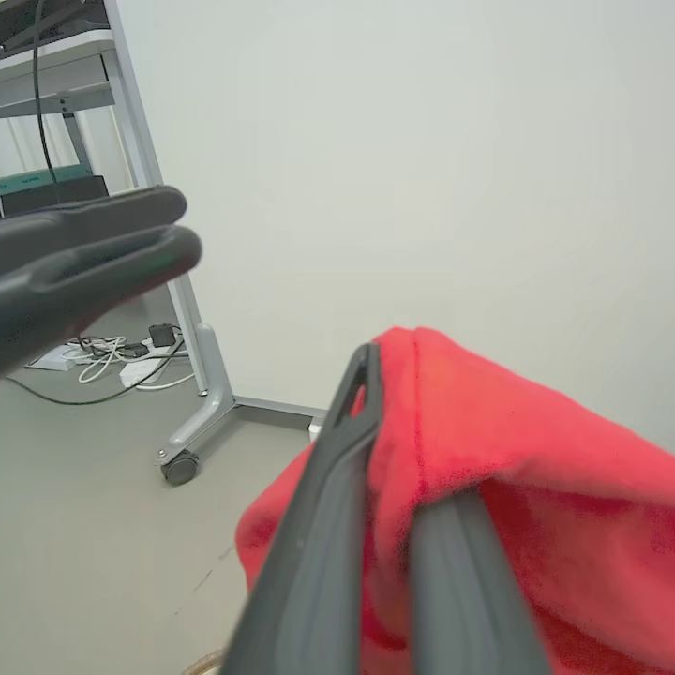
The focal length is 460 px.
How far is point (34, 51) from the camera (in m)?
0.819
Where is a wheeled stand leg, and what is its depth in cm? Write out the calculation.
Location: (174, 456)
Edges: (180, 484), (219, 351)
Span in the image = sqrt((219 - 180)**2 + (484 - 351)**2) = 139 px
True span ~ 25.8 cm
Depth = focal length * true span / span in the image = 460 * 25.8 / 139 = 85.4 cm
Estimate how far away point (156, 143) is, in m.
0.747
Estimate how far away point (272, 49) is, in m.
0.608
